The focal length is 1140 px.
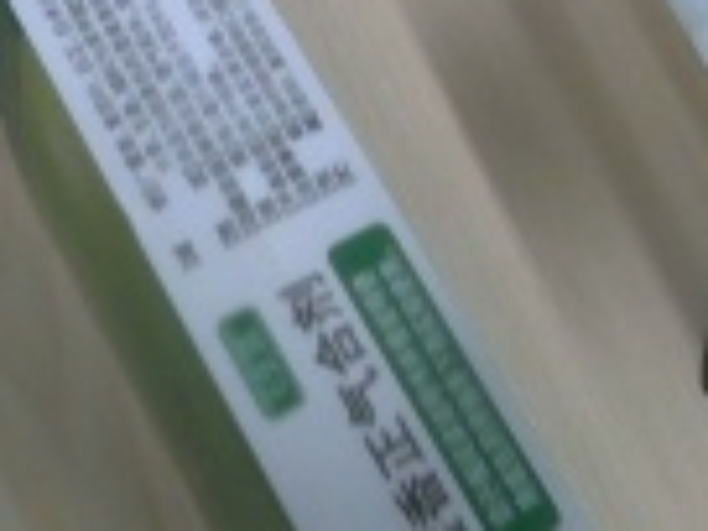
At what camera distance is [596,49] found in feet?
0.801

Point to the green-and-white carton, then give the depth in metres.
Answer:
(205, 153), 0.122 metres

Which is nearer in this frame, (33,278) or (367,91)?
(33,278)

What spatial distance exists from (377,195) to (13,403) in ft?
0.343

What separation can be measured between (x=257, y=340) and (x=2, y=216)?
4.17 inches

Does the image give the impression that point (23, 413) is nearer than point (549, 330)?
Yes

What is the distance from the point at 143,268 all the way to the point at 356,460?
3.1 centimetres

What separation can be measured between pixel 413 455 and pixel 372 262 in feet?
0.066

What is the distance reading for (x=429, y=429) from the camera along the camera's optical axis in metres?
0.122

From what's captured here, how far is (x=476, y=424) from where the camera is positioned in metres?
0.123

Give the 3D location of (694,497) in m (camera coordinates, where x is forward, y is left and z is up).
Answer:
(0.229, -0.062, -0.042)

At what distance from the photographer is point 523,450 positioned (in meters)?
0.124

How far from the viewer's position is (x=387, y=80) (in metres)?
0.231

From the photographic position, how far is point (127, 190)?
119mm

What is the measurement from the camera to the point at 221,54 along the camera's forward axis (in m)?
0.124

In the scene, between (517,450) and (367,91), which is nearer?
(517,450)

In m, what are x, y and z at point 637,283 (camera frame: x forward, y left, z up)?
(0.235, -0.055, -0.003)

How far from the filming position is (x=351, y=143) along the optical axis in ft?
0.416
